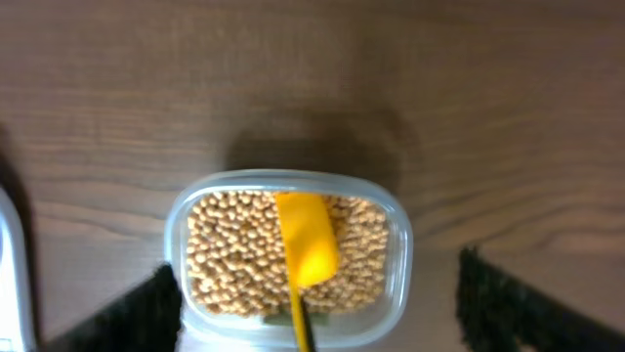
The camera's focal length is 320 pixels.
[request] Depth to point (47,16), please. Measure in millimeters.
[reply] 242 millimeters
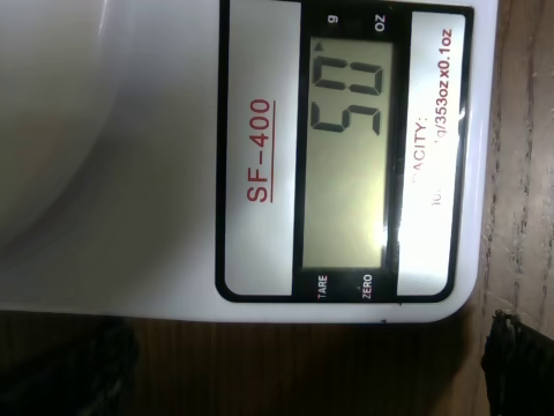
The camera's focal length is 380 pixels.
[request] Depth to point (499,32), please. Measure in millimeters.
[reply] 93 millimeters
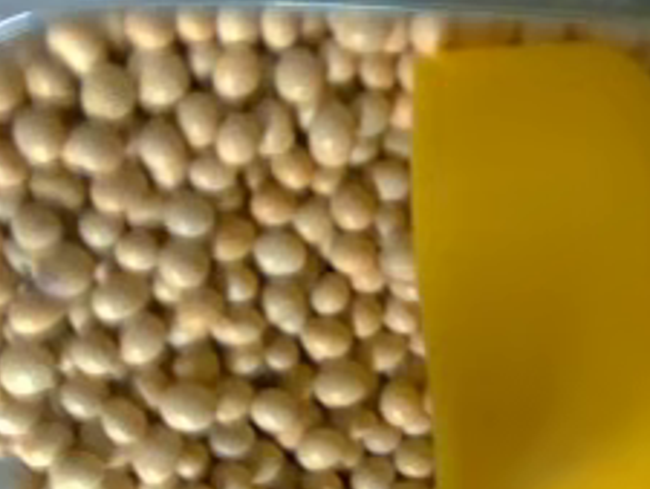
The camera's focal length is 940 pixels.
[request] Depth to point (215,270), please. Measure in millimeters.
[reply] 132 millimeters
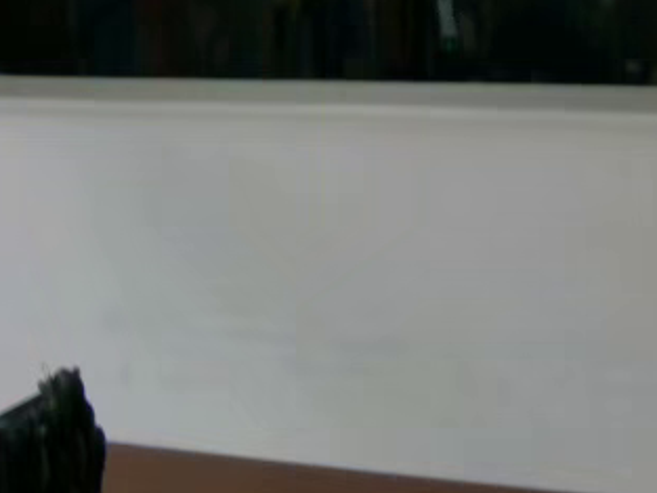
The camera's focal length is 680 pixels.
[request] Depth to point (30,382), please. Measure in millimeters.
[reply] 788 millimeters
